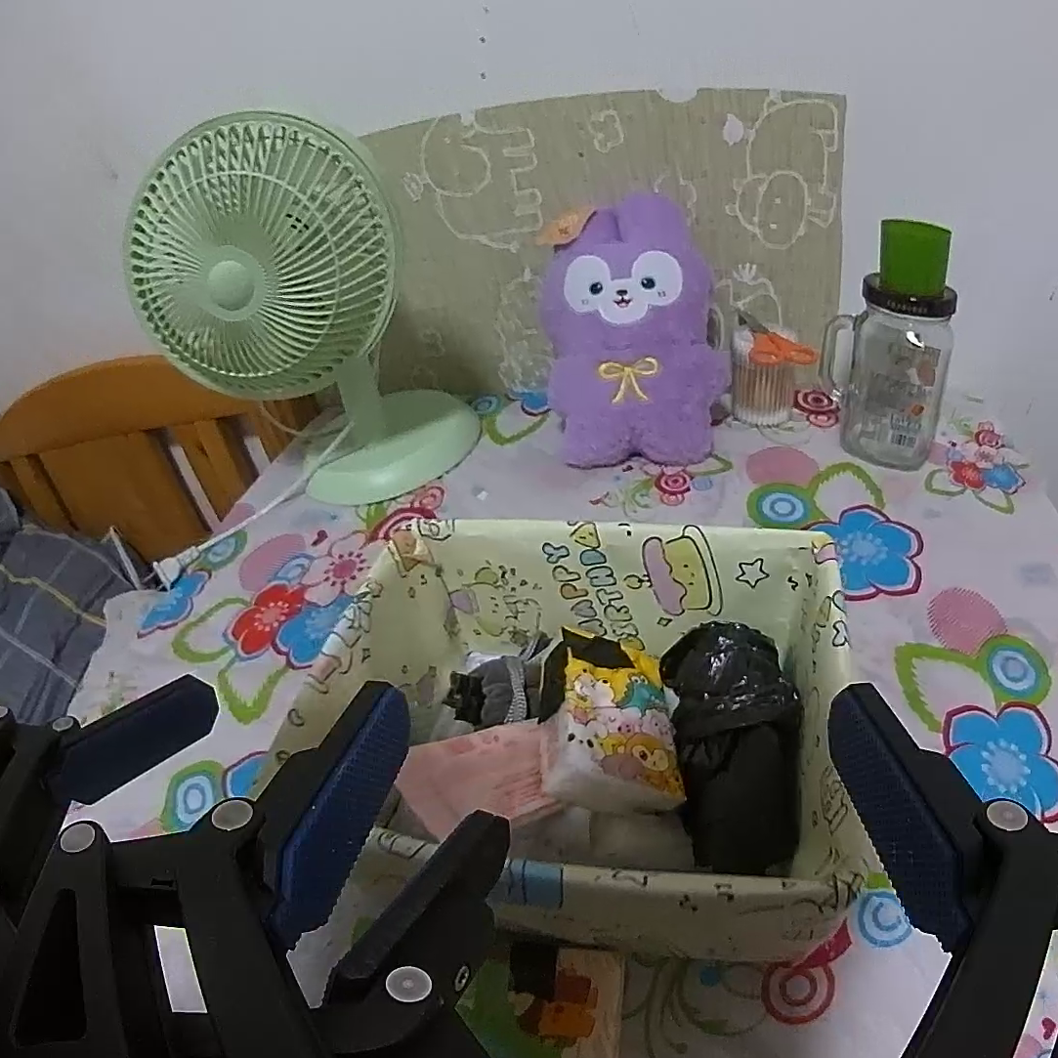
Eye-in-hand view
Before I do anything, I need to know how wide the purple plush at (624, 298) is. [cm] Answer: 12.1
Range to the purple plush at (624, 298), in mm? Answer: 428
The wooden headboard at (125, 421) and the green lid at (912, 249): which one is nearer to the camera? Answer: green lid
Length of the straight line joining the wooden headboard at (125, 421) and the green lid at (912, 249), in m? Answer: 0.935
